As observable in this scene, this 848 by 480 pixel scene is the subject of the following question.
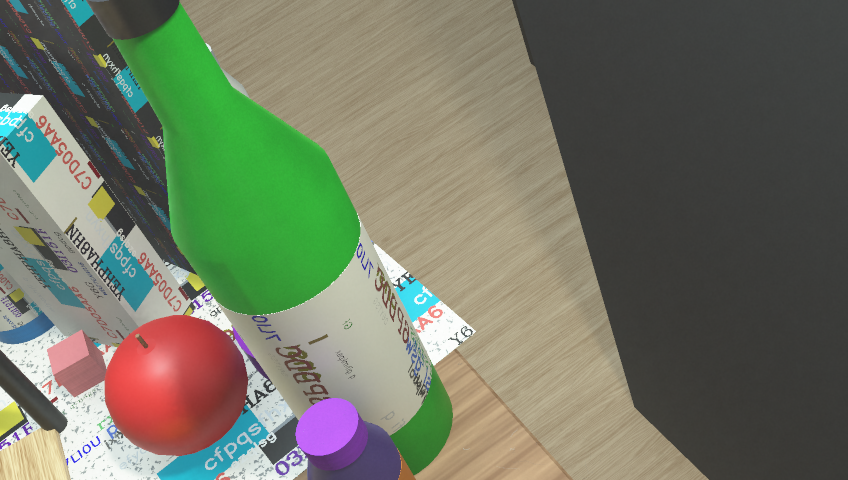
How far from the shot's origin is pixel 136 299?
65.6cm

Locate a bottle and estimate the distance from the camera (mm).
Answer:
(278, 239), 437 mm

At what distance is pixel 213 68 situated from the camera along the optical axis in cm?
41.3

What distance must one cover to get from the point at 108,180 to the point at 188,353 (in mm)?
165

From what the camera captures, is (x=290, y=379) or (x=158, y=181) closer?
(x=290, y=379)

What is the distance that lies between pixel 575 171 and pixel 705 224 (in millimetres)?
249

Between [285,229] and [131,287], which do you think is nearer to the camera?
[285,229]

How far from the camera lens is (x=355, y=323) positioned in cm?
48.5

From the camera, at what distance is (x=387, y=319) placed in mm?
504

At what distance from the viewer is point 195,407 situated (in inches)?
22.67

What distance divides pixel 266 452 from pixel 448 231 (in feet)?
4.61

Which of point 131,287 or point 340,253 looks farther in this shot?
point 131,287

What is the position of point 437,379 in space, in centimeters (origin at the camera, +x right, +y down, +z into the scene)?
(0.7, 7.4, 56.8)

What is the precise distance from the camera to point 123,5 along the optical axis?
14.84 inches

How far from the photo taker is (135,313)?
65.6 centimetres

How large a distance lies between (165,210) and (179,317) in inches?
3.49

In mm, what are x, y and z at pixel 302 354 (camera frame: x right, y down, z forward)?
(-55, 52, 484)

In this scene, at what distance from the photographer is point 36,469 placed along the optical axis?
643mm
